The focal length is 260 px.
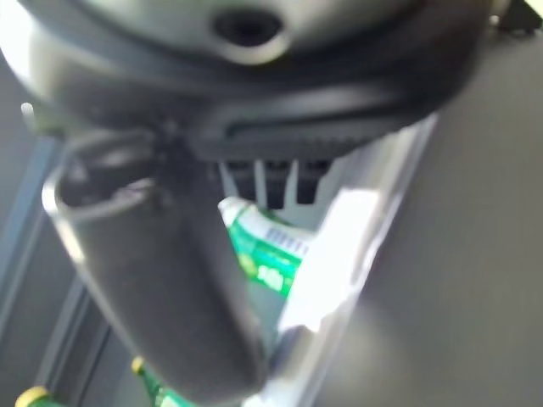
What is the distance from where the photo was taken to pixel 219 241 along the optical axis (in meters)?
0.06

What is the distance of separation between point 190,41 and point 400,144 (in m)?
0.07

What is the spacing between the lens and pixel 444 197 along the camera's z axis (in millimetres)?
111

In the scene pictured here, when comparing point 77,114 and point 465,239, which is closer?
point 77,114

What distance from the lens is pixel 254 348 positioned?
73 mm

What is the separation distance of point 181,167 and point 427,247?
105 mm

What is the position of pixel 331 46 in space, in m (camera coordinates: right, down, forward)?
(0.011, -0.029, 0.044)

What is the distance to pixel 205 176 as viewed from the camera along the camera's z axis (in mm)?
60

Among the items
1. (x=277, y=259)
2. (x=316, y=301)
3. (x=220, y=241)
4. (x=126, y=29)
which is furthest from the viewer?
(x=277, y=259)

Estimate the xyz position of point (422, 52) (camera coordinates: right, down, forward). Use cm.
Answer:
(2.8, -2.9, 4.6)

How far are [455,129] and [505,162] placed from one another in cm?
2.4

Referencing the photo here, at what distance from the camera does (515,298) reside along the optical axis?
0.318 ft

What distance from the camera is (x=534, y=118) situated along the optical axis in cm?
10.8

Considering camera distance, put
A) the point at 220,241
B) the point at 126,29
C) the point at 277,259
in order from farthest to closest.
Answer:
1. the point at 277,259
2. the point at 220,241
3. the point at 126,29

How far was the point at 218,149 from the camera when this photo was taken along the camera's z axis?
61 millimetres

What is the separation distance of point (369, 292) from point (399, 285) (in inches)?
0.49

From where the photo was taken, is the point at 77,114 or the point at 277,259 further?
the point at 277,259

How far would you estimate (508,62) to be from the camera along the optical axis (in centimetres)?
12.5

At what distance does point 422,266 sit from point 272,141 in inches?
3.50

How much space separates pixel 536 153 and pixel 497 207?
0.090ft

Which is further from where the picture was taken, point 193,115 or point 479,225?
point 479,225

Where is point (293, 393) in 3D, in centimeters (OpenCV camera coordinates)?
(0.8, 5.9, 8.3)

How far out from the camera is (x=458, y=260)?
10.5 centimetres
